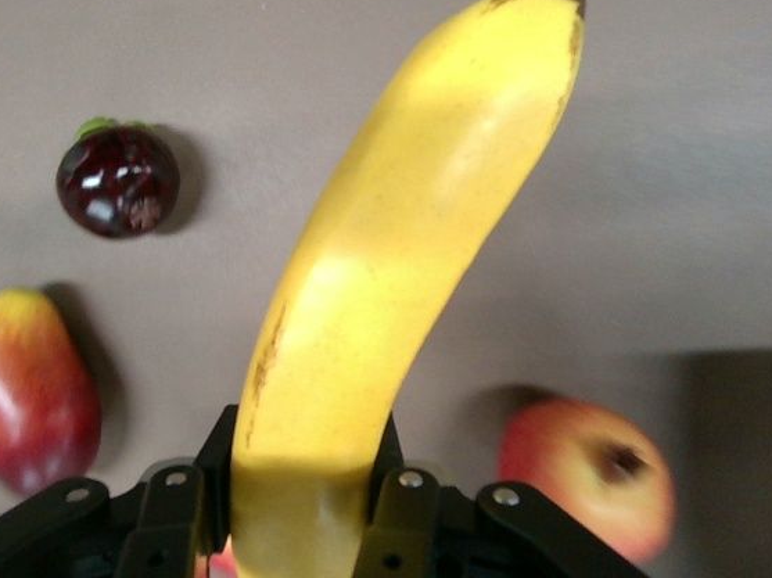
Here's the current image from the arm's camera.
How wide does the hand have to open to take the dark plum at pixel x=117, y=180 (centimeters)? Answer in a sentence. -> From the image, the width of the dark plum at pixel x=117, y=180 is estimated at 5.6 cm.
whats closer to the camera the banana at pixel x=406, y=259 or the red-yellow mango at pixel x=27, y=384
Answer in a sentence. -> In the comparison between the banana at pixel x=406, y=259 and the red-yellow mango at pixel x=27, y=384, the closer to the camera is the banana.
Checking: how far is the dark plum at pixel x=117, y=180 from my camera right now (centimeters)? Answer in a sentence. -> The dark plum at pixel x=117, y=180 lies at roughly 26.2 cm from the camera.
